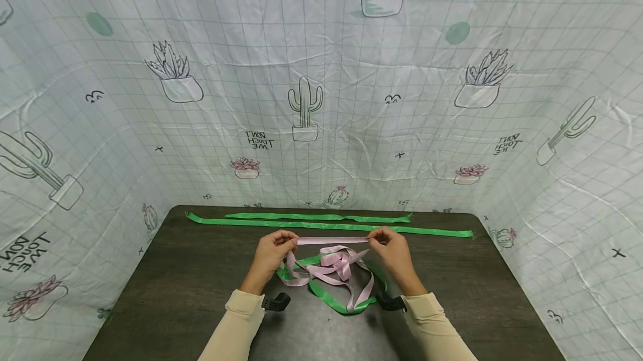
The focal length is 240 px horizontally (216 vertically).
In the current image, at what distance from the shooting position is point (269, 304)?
1.542ft

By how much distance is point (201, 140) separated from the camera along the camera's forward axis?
58.5cm

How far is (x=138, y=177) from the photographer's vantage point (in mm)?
614

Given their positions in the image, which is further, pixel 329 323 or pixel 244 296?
pixel 329 323

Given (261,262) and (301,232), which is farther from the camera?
(301,232)

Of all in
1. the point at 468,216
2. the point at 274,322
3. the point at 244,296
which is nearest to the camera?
the point at 244,296

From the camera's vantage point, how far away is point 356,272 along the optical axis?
639mm

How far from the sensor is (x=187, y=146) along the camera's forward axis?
23.57 inches

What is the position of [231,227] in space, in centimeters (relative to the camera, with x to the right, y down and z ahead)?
(-23.7, 15.7, 71.7)

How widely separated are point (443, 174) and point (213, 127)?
59.8cm

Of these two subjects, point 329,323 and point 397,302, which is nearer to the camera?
point 397,302

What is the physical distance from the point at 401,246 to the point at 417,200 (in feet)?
0.990

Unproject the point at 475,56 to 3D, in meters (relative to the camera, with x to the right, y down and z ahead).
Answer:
(0.296, -0.249, 0.437)

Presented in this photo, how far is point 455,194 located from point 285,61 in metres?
0.608

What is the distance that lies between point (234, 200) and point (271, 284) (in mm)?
302

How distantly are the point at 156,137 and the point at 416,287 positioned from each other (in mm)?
670

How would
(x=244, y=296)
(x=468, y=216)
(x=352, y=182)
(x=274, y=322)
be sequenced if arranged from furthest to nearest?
(x=468, y=216), (x=352, y=182), (x=274, y=322), (x=244, y=296)

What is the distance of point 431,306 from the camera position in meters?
0.413

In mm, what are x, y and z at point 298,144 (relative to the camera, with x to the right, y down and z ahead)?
(-31, -95, 582)

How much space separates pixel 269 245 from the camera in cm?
51.5

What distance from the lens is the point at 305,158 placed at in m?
0.618

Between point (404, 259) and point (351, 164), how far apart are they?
0.283m

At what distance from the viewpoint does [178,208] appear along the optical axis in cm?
78.1
